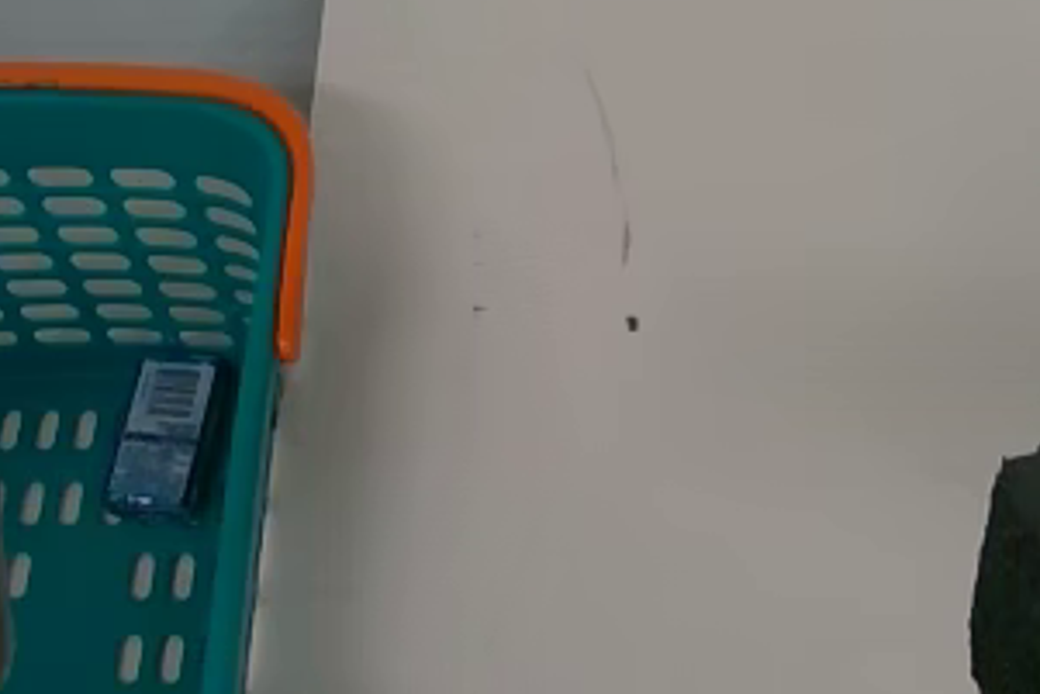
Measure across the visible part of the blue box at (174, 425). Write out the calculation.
Actual size ≈ 7.4 cm
Edges: (152, 515), (191, 361)
Size in pixels = √((191 − 152)² + (515 − 361)²) = 159 px
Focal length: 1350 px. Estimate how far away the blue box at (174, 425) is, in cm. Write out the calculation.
Depth = focal length × actual size ÷ size in pixels = 1350 × 7.4 ÷ 159 = 62.8 cm
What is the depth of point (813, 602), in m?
0.46
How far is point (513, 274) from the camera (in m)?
0.51
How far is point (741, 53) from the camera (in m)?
0.56
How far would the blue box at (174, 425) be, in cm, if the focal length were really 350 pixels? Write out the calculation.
Depth = focal length × actual size ÷ size in pixels = 350 × 7.4 ÷ 159 = 16.3 cm
